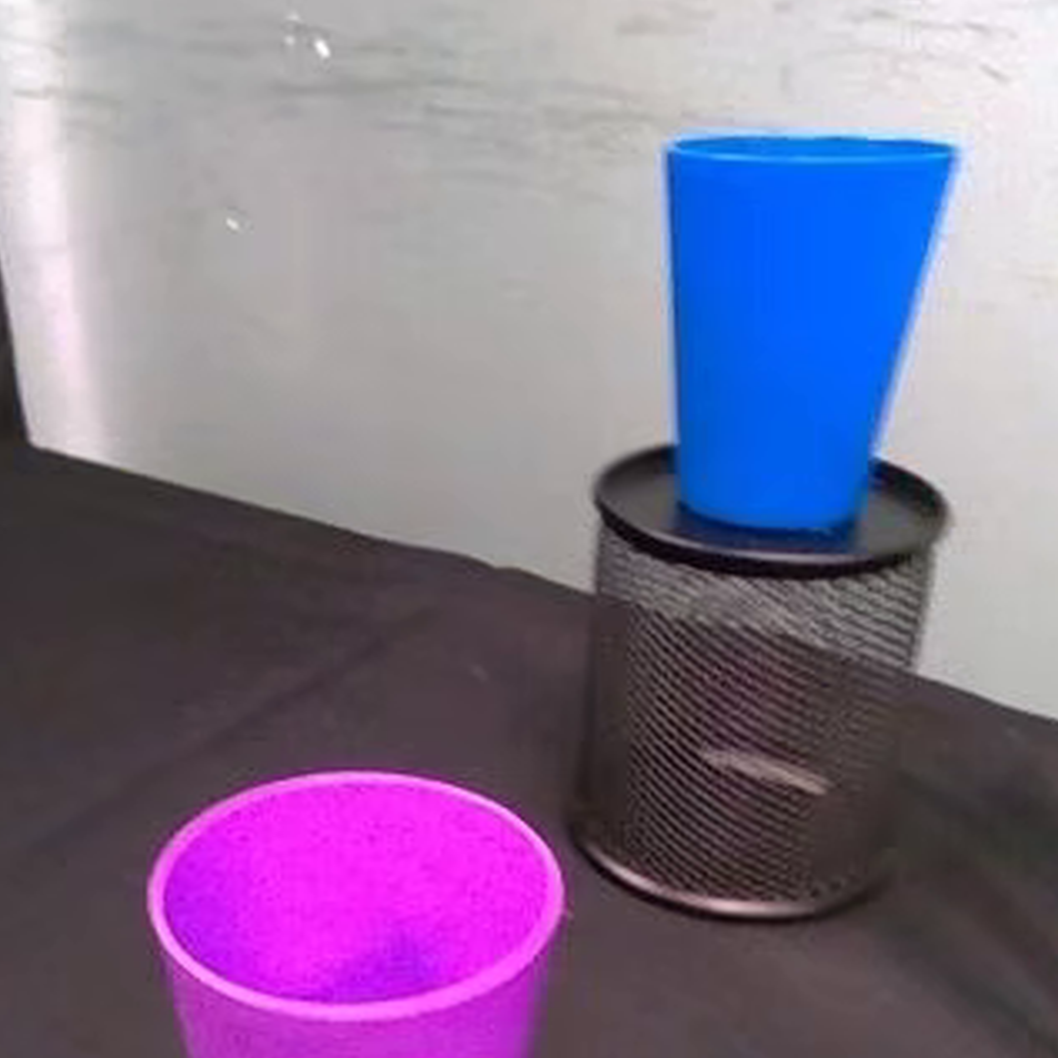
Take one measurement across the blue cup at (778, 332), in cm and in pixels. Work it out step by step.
Real span ≈ 4.9 cm
Opposite edges: (675, 332), (902, 332)
Apparent span = 902 - 675 = 227 px
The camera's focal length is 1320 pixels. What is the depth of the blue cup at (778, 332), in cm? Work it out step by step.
Depth = focal length · real span / apparent span = 1320 · 4.9 / 227 = 28.5 cm
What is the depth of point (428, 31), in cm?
77.7
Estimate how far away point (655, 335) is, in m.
0.765
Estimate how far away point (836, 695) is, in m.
0.302
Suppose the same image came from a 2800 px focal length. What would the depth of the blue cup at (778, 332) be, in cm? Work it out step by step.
Depth = focal length · real span / apparent span = 2800 · 4.9 / 227 = 60.4 cm
